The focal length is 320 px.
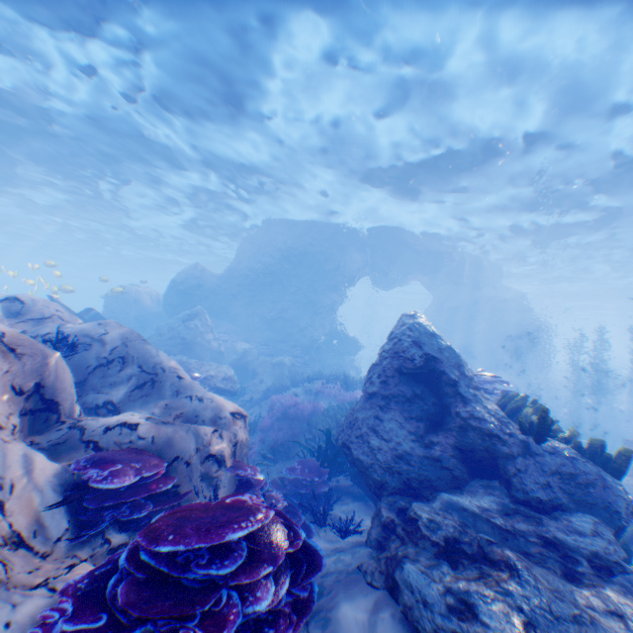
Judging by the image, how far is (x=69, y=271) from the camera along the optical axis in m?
63.8

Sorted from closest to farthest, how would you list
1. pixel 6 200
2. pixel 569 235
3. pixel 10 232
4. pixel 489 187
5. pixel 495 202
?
1. pixel 489 187
2. pixel 495 202
3. pixel 569 235
4. pixel 6 200
5. pixel 10 232

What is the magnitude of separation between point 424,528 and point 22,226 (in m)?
45.7

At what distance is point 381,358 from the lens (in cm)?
707

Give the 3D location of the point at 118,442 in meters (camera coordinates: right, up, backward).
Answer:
(-2.64, -1.68, -4.22)

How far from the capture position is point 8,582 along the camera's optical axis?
236 cm

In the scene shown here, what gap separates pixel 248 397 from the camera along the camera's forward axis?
15969 mm

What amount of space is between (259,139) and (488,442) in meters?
14.8

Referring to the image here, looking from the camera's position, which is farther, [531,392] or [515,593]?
[531,392]

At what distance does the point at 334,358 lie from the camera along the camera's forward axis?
2417cm

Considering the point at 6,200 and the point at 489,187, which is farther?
the point at 6,200

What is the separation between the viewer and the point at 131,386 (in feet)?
20.3

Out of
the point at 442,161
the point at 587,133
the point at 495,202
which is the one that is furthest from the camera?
the point at 495,202

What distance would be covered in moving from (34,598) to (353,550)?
3.59m

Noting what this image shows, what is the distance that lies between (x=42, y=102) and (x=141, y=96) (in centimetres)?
496

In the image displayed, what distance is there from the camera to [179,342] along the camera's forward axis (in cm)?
1623

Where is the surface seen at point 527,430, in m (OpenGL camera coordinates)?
(3.50, -1.89, -5.25)

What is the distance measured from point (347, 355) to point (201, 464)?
2071cm

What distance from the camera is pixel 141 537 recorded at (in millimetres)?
2492

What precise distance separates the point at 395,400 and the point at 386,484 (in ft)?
5.25

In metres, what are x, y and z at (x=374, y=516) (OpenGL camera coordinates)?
(0.93, -3.23, -5.10)

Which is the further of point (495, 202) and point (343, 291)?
point (343, 291)

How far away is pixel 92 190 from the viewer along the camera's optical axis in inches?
876
